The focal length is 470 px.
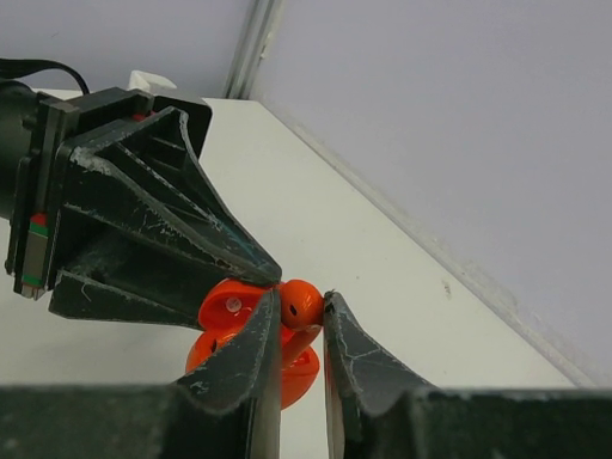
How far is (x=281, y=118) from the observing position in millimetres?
759

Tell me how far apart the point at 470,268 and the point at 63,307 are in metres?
0.49

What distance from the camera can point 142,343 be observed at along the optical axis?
334 mm

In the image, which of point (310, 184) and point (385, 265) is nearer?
point (385, 265)

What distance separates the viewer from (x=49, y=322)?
31.9cm

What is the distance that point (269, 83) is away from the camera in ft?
2.52

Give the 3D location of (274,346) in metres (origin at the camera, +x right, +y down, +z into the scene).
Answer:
(-0.007, 0.026, 0.102)

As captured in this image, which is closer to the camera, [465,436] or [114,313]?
[465,436]

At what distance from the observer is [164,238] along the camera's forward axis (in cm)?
16.2

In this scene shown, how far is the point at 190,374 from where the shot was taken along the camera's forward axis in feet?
0.27

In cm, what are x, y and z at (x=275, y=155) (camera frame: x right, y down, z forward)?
(-4.2, -10.2, 65.4)

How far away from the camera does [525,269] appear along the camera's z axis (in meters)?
0.52

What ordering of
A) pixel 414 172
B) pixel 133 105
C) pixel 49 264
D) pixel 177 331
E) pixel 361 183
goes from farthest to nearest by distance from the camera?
1. pixel 361 183
2. pixel 414 172
3. pixel 177 331
4. pixel 133 105
5. pixel 49 264

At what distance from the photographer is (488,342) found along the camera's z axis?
49.8 centimetres

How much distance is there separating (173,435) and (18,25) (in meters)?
0.66

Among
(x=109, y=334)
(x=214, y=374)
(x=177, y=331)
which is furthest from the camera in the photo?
(x=177, y=331)

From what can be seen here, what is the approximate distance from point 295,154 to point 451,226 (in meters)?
0.24

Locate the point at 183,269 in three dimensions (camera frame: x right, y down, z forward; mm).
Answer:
(-51, 17, 193)

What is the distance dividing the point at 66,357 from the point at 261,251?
202 millimetres

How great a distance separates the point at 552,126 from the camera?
1.579 feet

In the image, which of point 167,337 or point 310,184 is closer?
point 167,337

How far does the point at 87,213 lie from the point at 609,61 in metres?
0.48

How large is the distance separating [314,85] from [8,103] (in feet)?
1.82
